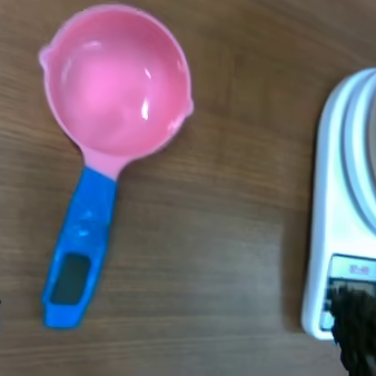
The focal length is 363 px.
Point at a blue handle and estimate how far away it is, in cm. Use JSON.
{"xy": [81, 248], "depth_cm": 17.7}
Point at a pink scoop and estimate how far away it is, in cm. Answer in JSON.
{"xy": [114, 81], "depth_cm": 20.4}
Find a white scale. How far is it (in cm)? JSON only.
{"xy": [360, 276], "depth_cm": 26.9}
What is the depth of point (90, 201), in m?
0.175
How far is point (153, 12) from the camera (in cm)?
23.0
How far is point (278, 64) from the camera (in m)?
0.278
